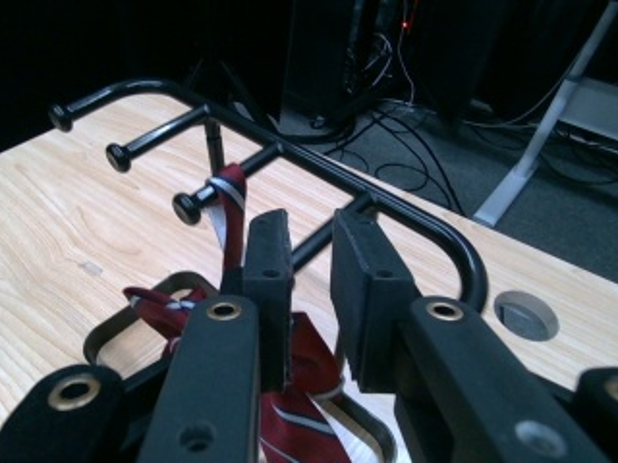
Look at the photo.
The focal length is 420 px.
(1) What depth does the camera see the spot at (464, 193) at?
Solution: Its depth is about 59.5 inches.
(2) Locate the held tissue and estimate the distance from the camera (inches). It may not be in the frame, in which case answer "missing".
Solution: missing
